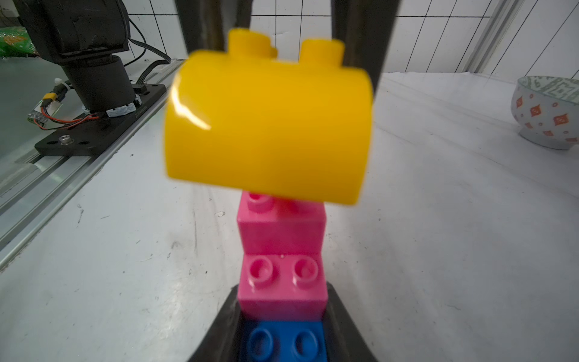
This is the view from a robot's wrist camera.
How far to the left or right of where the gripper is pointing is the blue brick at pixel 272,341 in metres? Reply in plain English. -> 0.003 metres left, roughly.
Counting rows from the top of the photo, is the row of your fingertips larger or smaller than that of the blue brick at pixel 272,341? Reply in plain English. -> The row number is smaller for the fingertips.
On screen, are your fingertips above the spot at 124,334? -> Yes.
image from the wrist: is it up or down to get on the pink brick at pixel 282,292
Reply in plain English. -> Direction: up.
